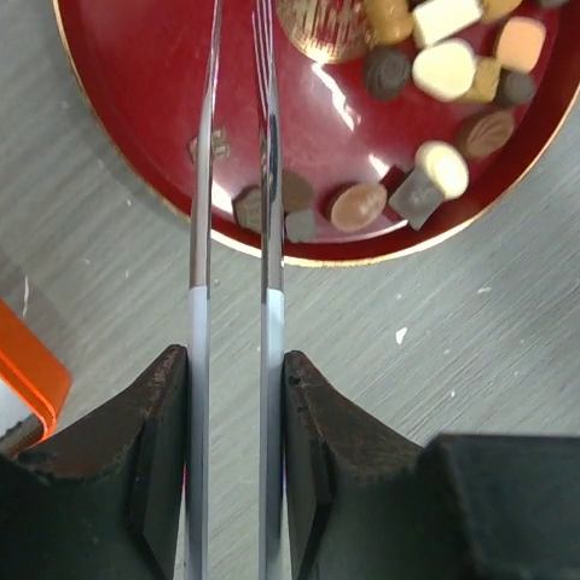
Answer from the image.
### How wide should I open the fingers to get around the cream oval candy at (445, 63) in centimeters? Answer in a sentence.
I'd estimate 3.6 centimeters.

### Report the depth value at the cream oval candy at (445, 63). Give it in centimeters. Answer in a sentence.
The depth is 29.2 centimeters.

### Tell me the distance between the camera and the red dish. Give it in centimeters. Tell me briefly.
31.2 centimeters, roughly.

